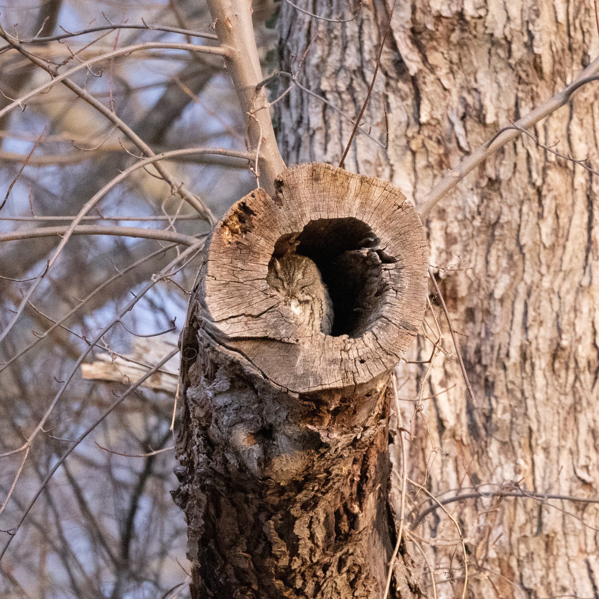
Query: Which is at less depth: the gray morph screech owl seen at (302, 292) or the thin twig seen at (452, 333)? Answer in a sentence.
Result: Of the two, the gray morph screech owl seen at (302, 292) and the thin twig seen at (452, 333), the one nearest the camera is the gray morph screech owl.
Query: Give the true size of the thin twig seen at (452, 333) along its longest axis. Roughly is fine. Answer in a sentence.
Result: Tip to tip, the thin twig seen at (452, 333) measures about 22 centimeters.
